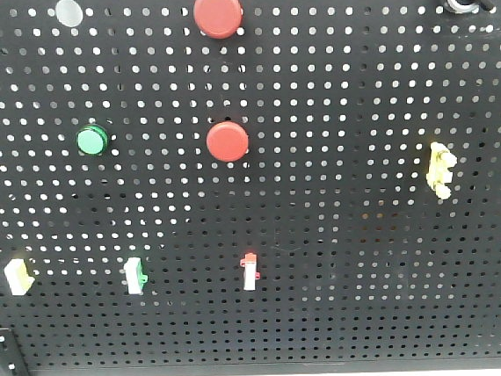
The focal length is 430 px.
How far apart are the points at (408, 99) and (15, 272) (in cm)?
44.5
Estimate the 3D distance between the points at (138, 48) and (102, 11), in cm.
4.0
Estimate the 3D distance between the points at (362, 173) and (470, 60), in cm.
14.4
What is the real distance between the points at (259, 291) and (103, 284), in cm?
17.9
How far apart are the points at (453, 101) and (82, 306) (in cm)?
46.5
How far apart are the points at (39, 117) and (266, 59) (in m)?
0.220
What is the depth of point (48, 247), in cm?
46.9
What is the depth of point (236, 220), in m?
0.462
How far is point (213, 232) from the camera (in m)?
0.467
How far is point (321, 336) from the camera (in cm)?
53.9
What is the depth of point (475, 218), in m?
0.477
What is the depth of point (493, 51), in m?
0.396
